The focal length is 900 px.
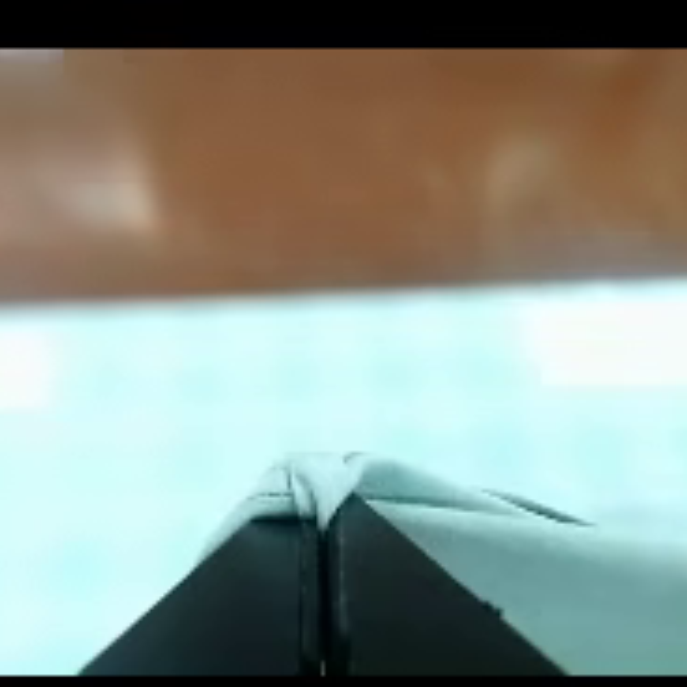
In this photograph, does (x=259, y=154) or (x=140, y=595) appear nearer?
(x=140, y=595)

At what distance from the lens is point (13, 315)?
743mm

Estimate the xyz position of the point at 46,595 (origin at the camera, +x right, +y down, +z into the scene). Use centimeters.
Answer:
(-20.0, 17.0, 59.7)

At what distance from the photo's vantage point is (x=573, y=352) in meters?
0.736

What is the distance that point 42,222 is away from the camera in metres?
0.811

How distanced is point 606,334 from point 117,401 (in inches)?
15.81

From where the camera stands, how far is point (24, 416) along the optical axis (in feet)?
2.246

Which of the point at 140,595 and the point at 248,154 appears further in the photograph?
the point at 248,154

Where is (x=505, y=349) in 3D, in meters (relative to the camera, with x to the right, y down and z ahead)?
(0.133, 0.005, 0.738)

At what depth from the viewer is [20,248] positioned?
78.7 centimetres

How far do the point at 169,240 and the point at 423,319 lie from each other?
23.7 centimetres

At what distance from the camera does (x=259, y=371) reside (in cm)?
71.8

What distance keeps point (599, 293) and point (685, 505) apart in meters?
0.201

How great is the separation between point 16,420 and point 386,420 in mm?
284

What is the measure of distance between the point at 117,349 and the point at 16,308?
98mm

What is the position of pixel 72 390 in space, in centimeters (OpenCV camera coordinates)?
(-21.2, 3.7, 70.1)

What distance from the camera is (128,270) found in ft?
2.546

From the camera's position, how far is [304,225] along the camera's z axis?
81.5 centimetres

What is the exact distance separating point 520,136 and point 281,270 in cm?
29.1

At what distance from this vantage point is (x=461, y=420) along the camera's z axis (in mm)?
699
